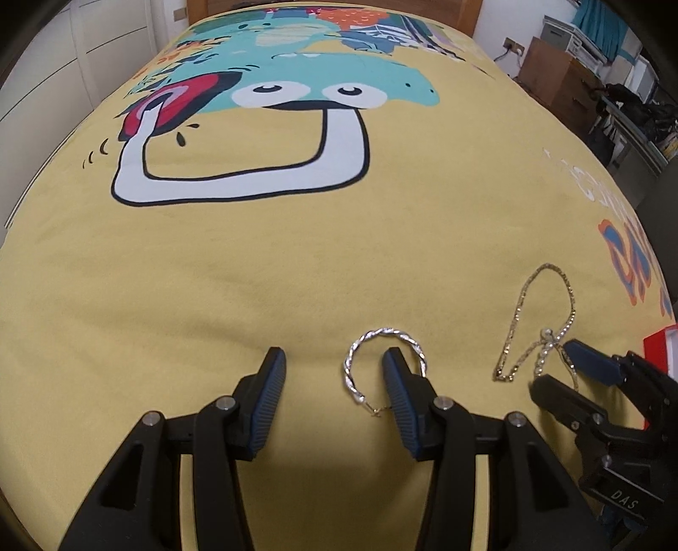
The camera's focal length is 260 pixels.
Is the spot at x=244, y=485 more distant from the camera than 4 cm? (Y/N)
Y
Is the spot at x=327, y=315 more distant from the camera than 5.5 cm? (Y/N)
Y
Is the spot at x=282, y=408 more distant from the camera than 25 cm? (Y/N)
N
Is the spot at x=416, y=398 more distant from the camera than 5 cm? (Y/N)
Y
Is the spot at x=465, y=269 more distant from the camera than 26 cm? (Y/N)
N
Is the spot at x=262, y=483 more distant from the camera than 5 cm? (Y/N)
Y
